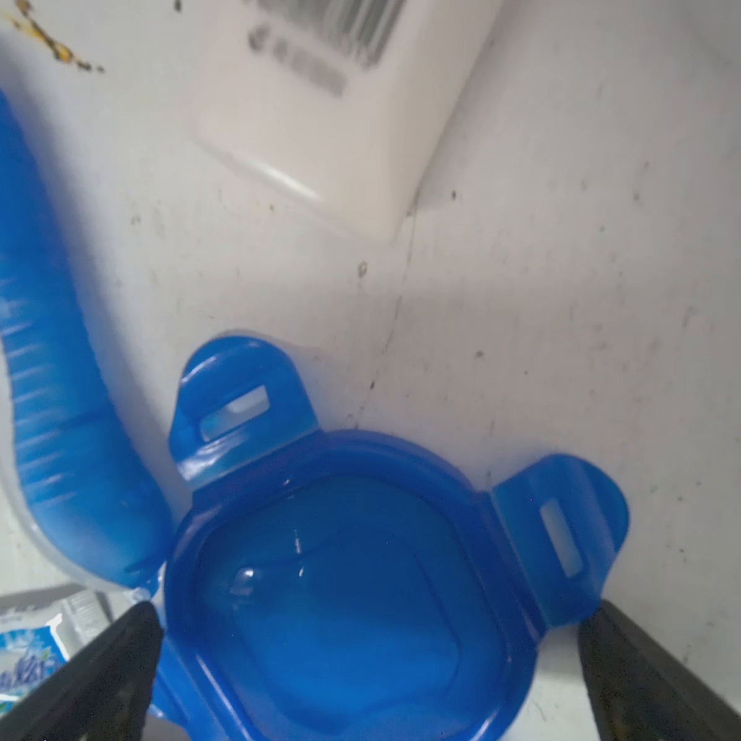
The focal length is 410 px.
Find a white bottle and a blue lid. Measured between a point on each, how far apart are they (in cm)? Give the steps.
White bottle: at (331, 86), depth ≈ 6.1 cm
Blue lid: at (368, 634), depth ≈ 8.9 cm
Difference in the image plane ≈ 9.1 cm
Depth difference = 8.9 - 6.1 = 2.8 cm
Total distance = √(difference in the image plane² + depth difference²) = √(9.1² + 2.8²) = 9.5 cm
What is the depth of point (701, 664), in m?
0.093
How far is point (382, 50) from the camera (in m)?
0.058
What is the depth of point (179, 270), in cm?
8.9
